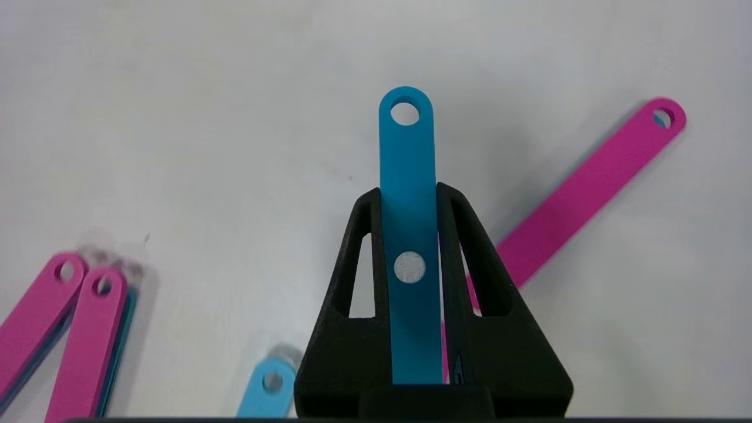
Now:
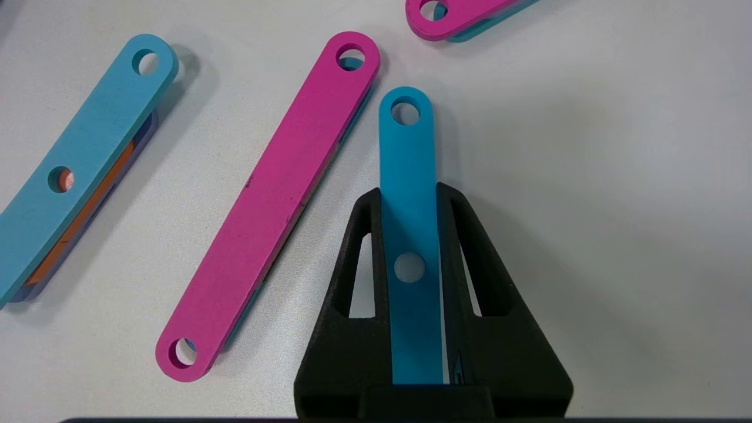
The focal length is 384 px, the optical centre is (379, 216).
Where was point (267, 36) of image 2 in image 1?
hidden
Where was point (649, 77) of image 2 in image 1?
[648, 288]
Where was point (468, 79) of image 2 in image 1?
hidden
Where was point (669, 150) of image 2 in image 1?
[680, 341]
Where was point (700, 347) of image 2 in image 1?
out of view
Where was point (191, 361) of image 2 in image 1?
out of view
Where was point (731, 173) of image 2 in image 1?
[729, 348]
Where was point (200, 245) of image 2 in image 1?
out of view
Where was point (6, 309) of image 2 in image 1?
out of view
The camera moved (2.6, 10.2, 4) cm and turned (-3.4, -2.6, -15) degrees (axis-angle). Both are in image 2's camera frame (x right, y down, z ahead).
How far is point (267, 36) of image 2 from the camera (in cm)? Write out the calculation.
Match in image 1: hidden, so can't triangulate
Depth ≈ 14.2 cm
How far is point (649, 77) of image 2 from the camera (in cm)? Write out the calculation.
Match in image 1: (648, 288)
Lens distortion: small
Without the rotation = (648, 288) rotated by (3.4, 2.6, 15) degrees = (645, 337)
Parallax in y = 337 − 77 = 260 px
Pixels from centre = 337 − 216 = 121 px
Depth = (focal length × move down − pixels from centre × move ahead) / parallax = (384 × 10.2 − 121 × 4) / 260 = (3916.8 − 484) / 260 = 3432.8 / 260 = 13.2 cm
